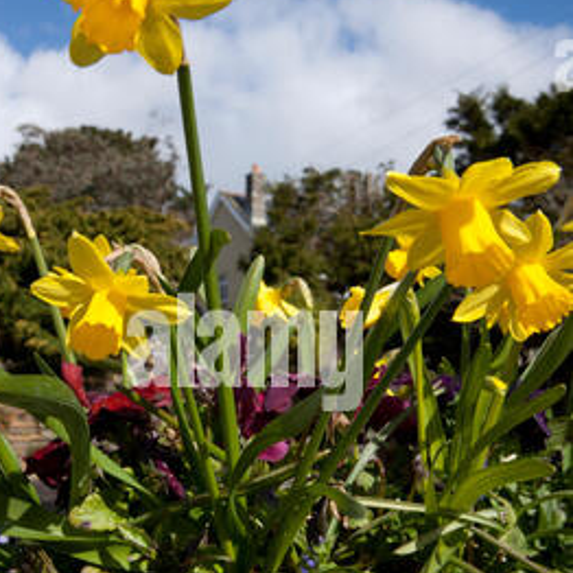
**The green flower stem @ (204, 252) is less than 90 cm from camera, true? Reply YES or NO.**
YES

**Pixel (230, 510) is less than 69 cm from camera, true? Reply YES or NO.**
YES

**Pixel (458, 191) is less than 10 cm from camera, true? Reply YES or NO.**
NO

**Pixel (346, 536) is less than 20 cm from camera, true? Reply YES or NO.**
NO

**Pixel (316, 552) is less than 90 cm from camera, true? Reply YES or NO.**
YES

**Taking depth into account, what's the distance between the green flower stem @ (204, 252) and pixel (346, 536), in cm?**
~14.0 cm

